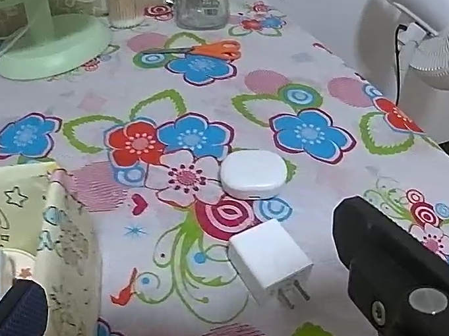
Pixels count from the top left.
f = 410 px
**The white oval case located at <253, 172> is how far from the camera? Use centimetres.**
32.4

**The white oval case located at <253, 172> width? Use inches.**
2.1

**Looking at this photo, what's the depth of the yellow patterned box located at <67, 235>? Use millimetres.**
202

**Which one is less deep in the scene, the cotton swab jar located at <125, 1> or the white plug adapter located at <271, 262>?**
white plug adapter

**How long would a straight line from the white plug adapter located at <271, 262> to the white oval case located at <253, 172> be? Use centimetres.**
9.0

